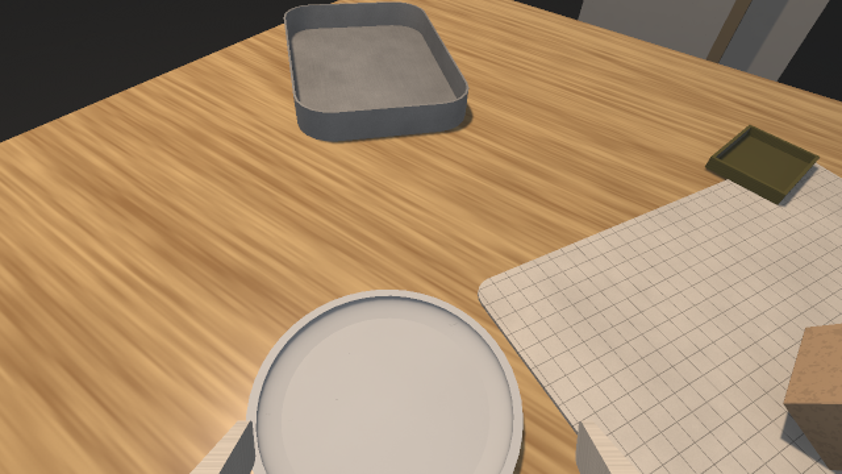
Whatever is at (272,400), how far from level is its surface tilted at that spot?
23 degrees.
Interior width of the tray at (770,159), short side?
54 millimetres.
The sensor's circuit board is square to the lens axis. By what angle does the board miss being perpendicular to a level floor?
47 degrees.
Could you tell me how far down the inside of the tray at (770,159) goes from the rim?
8 millimetres.
